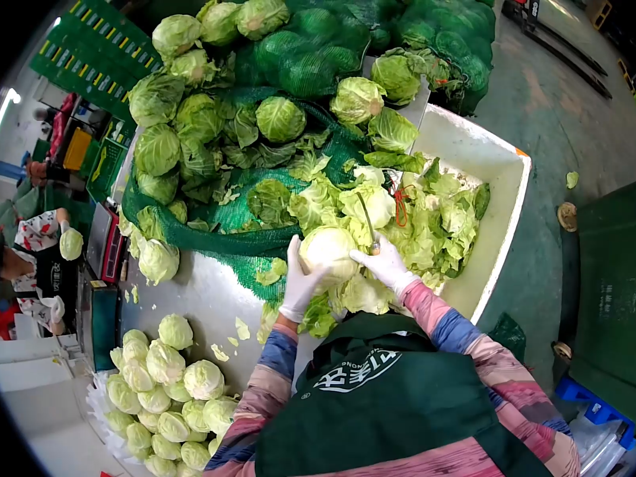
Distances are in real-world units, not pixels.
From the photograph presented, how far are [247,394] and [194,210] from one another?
61.4 centimetres

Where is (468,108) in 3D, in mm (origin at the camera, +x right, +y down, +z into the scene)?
(690, -621, 861)

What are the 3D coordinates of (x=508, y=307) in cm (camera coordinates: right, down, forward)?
(113.3, 41.5, 109.2)

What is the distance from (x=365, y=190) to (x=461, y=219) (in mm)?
439

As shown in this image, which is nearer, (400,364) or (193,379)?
(400,364)

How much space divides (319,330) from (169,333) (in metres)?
0.45

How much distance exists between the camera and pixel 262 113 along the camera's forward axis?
56.4cm

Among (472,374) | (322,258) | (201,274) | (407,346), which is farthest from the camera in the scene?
(201,274)

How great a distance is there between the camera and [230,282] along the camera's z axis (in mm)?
660

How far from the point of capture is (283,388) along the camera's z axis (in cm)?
34.8

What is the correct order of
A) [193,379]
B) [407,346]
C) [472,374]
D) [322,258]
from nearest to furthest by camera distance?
[472,374], [407,346], [322,258], [193,379]

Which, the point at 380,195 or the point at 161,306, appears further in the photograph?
the point at 161,306

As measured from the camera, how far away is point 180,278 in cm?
72.4

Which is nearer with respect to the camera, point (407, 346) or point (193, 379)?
point (407, 346)

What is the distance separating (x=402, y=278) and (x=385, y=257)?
0.175 feet

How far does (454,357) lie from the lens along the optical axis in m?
0.23

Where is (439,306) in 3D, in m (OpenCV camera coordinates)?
(0.204, 0.116, 0.367)

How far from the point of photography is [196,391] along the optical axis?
518 mm

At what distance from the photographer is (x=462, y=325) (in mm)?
326

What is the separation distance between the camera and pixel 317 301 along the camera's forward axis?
585 mm

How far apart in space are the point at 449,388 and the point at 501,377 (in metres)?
0.10

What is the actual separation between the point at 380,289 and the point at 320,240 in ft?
0.70

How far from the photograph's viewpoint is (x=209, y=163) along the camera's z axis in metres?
0.57
